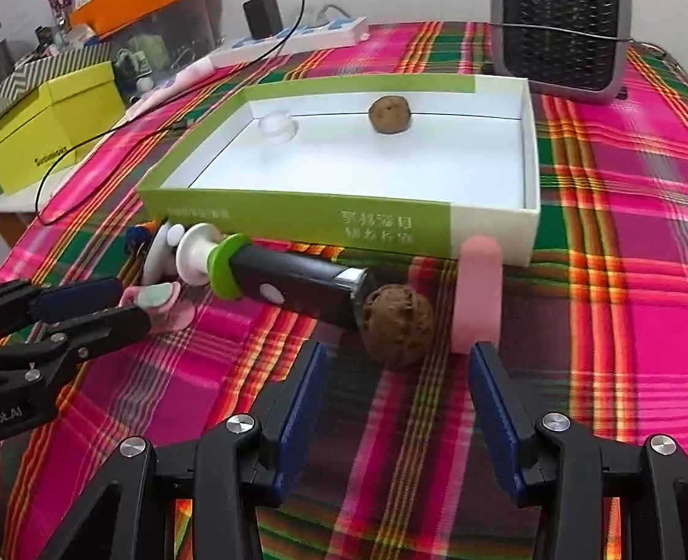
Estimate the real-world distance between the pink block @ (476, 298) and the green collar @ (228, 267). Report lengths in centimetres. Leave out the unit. 11.2
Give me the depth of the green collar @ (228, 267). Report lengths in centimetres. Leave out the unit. 17.2
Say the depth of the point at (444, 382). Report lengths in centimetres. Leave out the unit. 13.9
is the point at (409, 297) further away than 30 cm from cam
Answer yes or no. no
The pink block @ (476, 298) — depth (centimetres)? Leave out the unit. 13.5
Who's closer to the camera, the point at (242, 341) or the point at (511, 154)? point at (242, 341)
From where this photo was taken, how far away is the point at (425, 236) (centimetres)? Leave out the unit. 16.9
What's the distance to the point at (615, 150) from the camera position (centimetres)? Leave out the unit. 19.9
